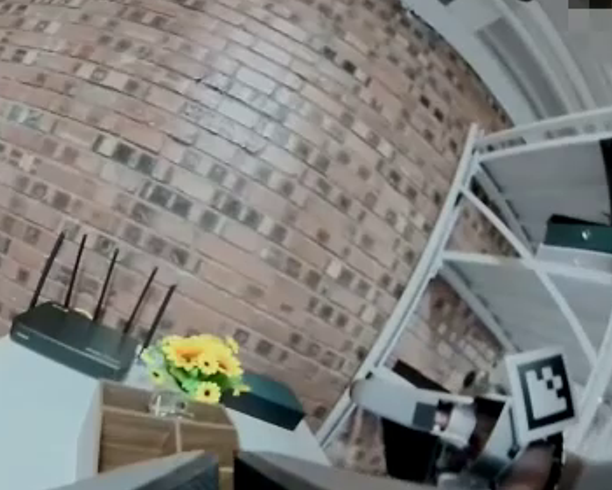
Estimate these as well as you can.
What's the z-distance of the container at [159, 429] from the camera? Somewhere near 21.2 centimeters.
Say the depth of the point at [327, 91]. Somewhere near 81.5 centimeters.
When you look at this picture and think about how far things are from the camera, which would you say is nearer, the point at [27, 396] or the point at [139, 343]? Going with the point at [27, 396].
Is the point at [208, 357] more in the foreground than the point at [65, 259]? yes
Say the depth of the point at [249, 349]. 69.2 centimeters or so.
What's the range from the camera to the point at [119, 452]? The depth is 18.0 centimeters.
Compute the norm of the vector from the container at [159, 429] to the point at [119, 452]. Roughly 5.8 centimeters.
